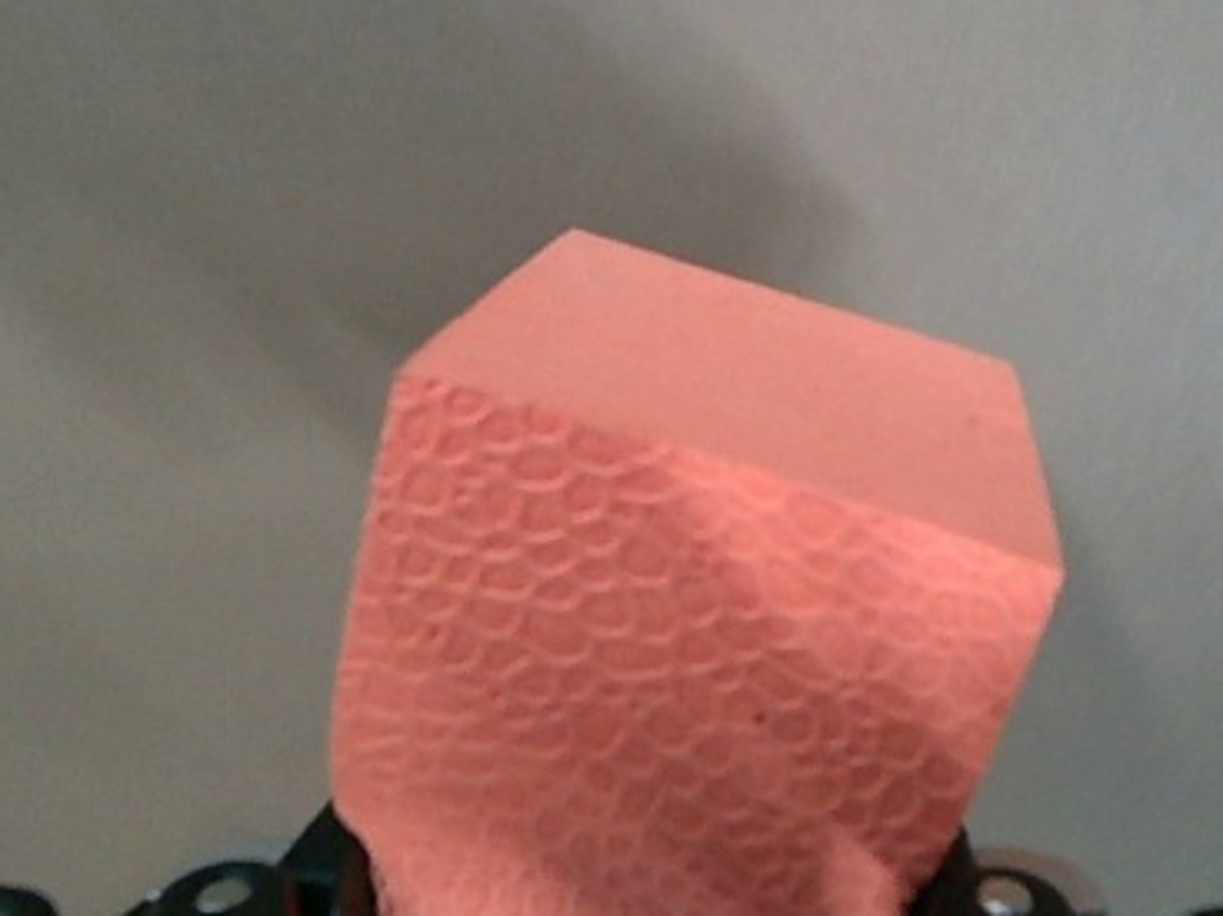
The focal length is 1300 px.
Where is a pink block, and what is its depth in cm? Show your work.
Pixel: (711, 567)
Edges: (364, 548), (987, 756)
Span in pixels = √((987 - 364)² + (756 - 548)²) = 657 px
Physical span ≈ 5.6 cm
Distance = focal length · physical span / span in pixels = 1300 · 5.6 / 657 = 11.1 cm
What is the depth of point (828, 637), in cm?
10.7
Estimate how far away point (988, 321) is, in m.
0.217
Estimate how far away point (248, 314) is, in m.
0.228
